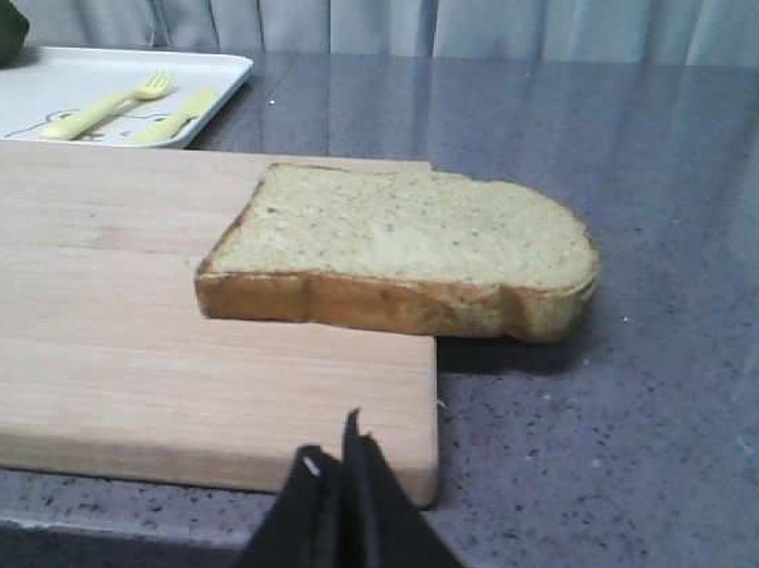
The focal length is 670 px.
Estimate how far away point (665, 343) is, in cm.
26.1
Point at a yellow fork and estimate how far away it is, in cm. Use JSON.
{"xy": [106, 110], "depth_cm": 47.8}
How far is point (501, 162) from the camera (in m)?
0.437
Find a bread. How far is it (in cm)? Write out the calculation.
Pixel: (399, 260)
Edges: (223, 235), (599, 267)
Apparent span = √((599 − 223)² + (267 − 235)²) = 377 px
Actual span ≈ 14.0 cm
Depth = focal length × actual span ÷ apparent span = 670 × 14.0 ÷ 377 = 24.9 cm
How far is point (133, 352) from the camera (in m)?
0.222
